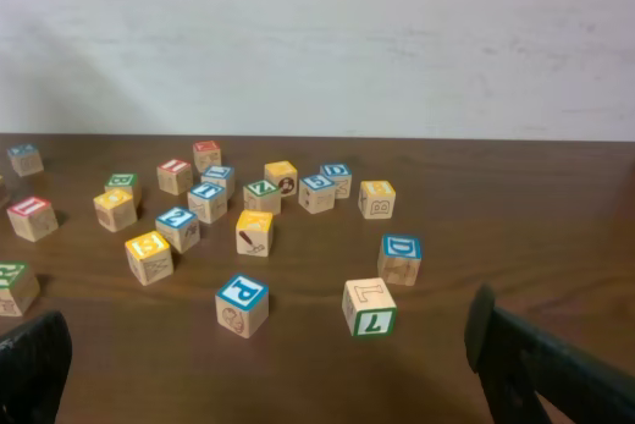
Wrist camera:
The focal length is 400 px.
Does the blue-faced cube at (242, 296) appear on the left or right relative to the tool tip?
left
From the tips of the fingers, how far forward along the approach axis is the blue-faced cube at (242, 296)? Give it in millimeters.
162
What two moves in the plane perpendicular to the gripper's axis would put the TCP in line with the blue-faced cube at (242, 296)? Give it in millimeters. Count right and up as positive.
[-17, -110]
